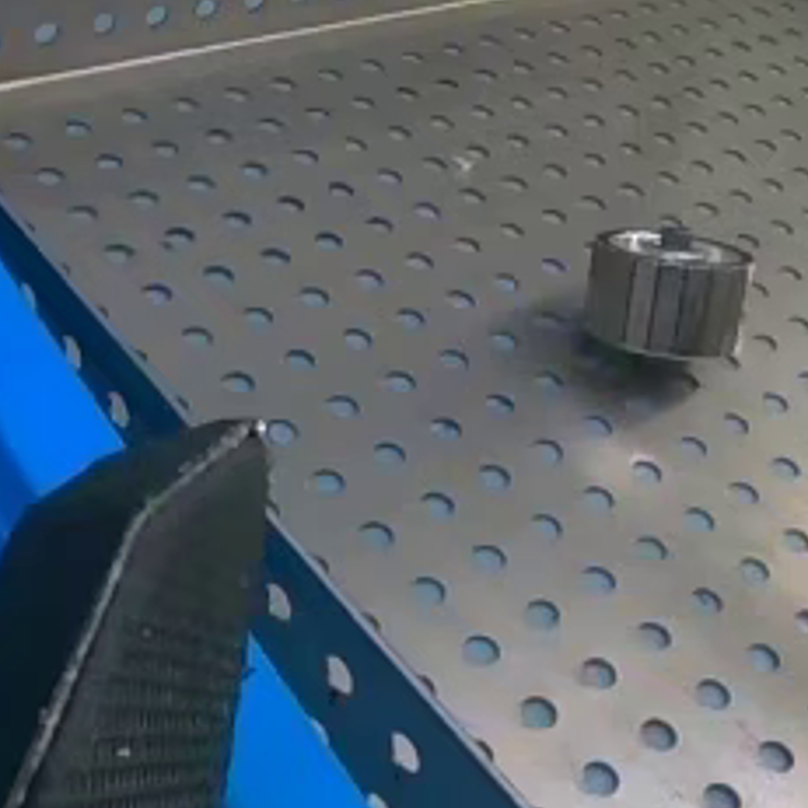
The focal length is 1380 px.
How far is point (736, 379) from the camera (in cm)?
30.7
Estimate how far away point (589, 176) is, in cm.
34.8
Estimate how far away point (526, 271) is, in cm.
31.1
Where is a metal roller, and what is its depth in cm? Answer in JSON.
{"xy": [666, 299], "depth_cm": 28.2}
